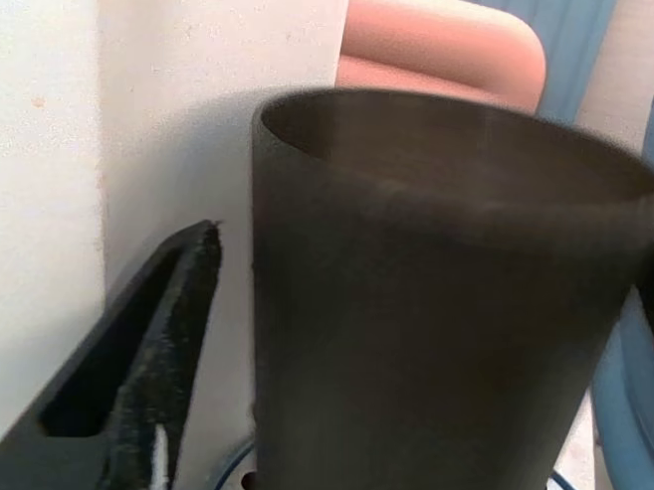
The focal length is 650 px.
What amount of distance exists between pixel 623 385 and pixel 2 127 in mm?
909

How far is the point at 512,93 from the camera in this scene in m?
1.087

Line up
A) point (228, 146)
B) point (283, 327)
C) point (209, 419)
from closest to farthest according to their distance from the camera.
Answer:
point (283, 327) → point (228, 146) → point (209, 419)

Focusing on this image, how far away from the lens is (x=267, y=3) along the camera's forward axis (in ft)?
0.477

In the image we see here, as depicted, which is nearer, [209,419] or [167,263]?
[167,263]

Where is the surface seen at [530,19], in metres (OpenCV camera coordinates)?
(0.344, -0.379, 1.090)

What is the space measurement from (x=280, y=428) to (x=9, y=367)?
5.2 cm

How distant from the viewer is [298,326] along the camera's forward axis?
0.116m

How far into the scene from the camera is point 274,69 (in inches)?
6.18

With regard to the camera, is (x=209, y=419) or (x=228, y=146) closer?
(x=228, y=146)

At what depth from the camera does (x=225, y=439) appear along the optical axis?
20.0 centimetres

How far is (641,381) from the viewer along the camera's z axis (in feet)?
2.559

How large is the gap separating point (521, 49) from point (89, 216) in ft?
3.487

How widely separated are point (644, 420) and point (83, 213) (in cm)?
82.8

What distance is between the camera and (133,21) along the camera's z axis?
4.44 inches

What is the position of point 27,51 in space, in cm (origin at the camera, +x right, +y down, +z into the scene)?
(-4.4, -2.8, 10.0)

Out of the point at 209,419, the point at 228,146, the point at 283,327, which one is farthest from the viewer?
the point at 209,419

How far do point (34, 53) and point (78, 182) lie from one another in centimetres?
2.2

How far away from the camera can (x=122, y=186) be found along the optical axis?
0.403ft

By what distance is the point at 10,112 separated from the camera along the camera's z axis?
10.3 cm

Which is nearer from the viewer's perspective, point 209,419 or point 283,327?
point 283,327

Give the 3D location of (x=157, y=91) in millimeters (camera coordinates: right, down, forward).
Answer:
(-31, -28, 124)
